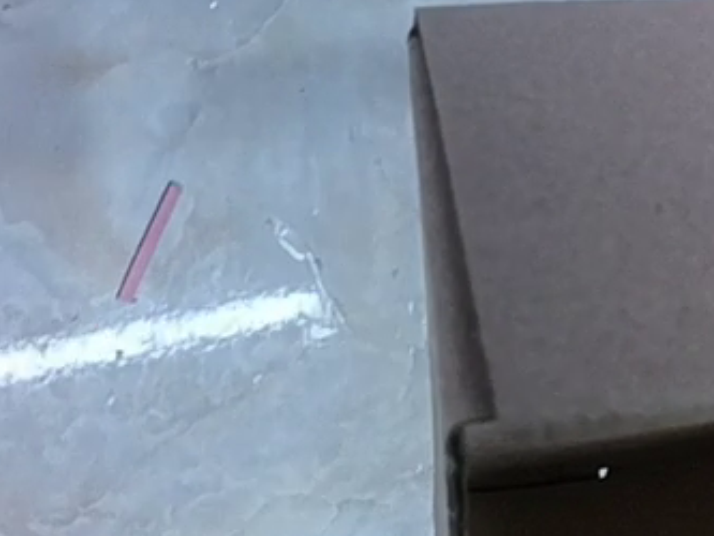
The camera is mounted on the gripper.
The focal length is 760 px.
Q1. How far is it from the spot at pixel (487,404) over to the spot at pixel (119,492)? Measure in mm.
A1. 193mm

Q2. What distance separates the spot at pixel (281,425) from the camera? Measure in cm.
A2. 24.9cm

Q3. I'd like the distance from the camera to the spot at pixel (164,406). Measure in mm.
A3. 222mm

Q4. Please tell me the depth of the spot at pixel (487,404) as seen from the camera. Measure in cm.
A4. 6.0cm

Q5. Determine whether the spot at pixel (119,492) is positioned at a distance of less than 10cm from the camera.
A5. No

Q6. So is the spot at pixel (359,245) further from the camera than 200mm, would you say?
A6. Yes

